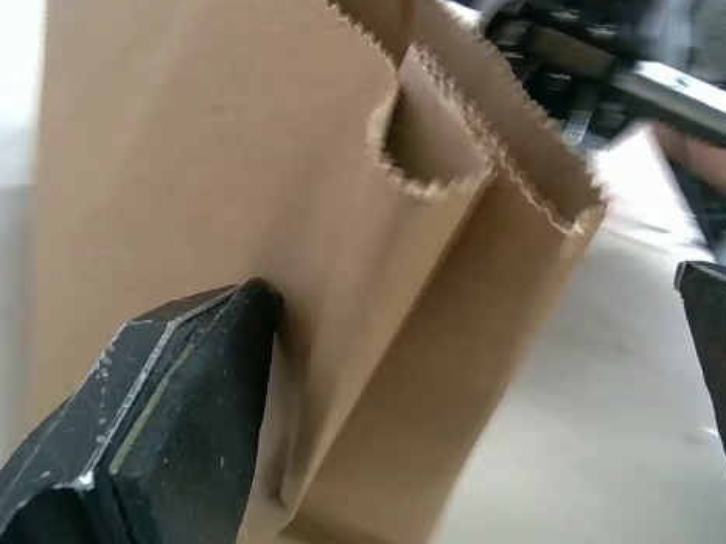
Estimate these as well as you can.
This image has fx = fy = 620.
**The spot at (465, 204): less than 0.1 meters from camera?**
Yep

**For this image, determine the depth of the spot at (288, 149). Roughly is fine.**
0.09 meters

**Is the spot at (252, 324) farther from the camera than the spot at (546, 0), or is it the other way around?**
The spot at (546, 0)

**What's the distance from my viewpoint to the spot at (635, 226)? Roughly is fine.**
0.38 meters

